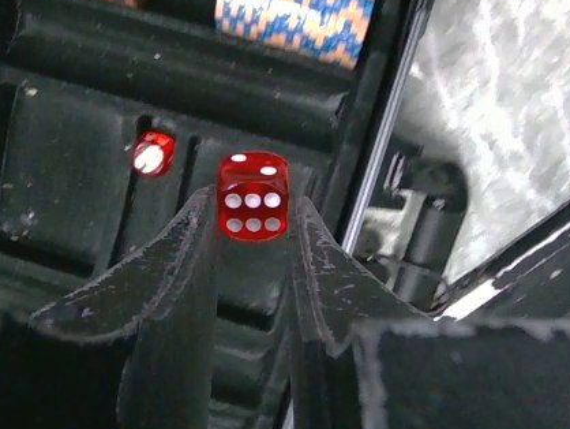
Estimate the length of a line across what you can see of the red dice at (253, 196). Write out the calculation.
Actual size ~ 1.6 cm
Edges: (217, 196), (288, 196)
Apparent size = 288 - 217 = 71 px
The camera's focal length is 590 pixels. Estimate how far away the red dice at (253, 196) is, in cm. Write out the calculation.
Depth = focal length * actual size / apparent size = 590 * 1.6 / 71 = 13.3 cm
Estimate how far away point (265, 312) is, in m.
0.08
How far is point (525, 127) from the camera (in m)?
0.31
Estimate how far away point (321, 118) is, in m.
0.30
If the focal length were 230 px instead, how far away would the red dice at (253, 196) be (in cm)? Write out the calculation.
Depth = focal length * actual size / apparent size = 230 * 1.6 / 71 = 5.2 cm
